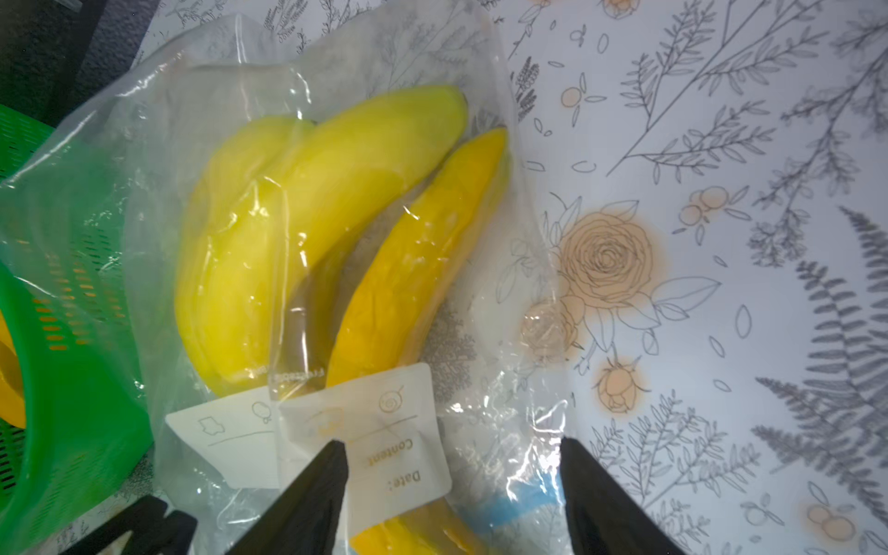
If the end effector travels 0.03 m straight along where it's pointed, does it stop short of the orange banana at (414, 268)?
yes
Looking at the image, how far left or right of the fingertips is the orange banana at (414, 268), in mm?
left by 15
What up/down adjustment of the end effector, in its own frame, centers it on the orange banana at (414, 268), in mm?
up by 35
